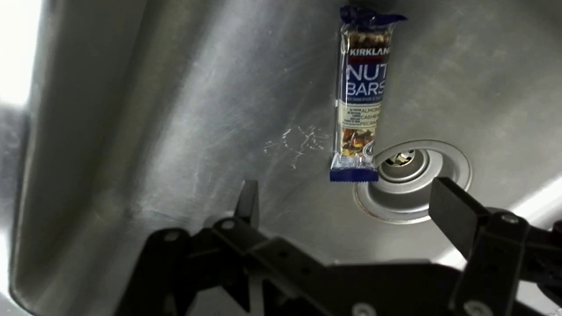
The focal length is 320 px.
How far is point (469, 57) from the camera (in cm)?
24.6
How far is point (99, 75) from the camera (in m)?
0.181
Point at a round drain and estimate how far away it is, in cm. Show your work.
Pixel: (418, 160)
Endpoints: (368, 213), (454, 147)
Size in pixels = sqrt((454 - 368)^2 + (213 - 147)^2) = 108 px
True size ≈ 11.3 cm
Depth = focal length * true size / size in pixels = 320 * 11.3 / 108 = 33.5 cm
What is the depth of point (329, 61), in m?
0.248
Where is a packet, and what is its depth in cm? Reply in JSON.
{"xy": [367, 27], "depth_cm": 21.7}
